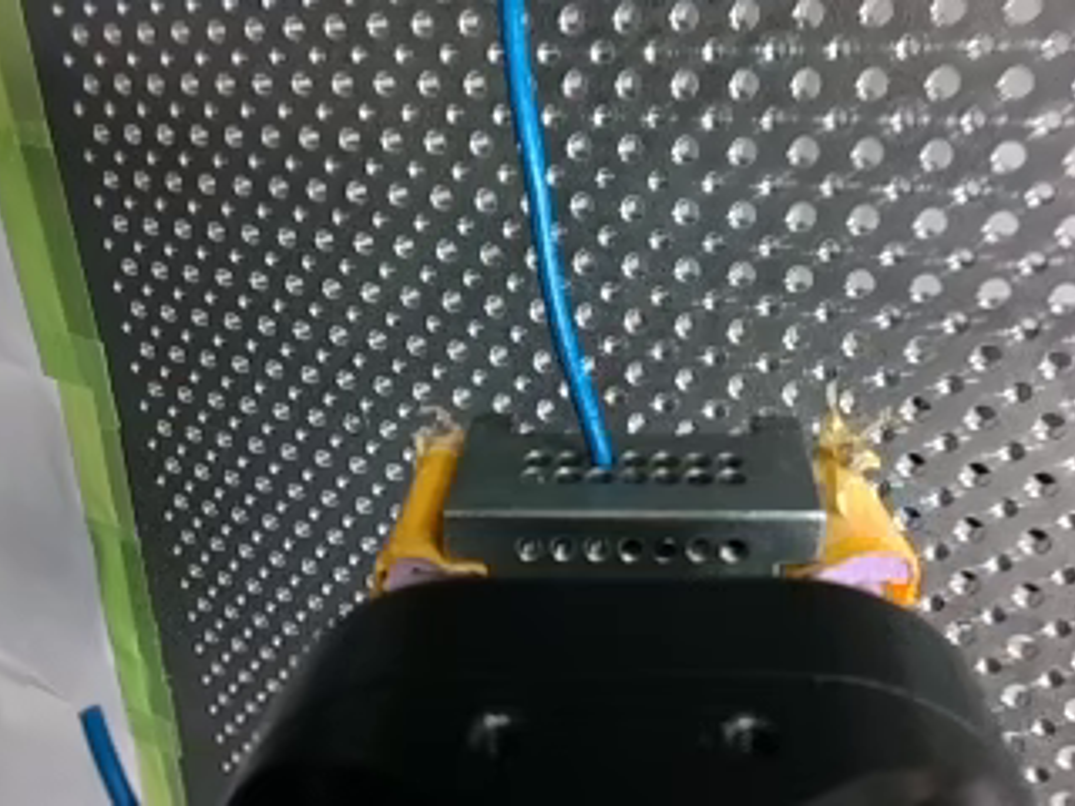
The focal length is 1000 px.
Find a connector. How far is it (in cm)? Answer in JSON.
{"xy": [626, 535], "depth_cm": 11.4}
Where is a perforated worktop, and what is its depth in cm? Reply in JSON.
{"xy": [1009, 253], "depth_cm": 29.4}
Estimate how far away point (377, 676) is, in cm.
7.9
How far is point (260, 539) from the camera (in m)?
0.486
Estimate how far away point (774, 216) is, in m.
0.320
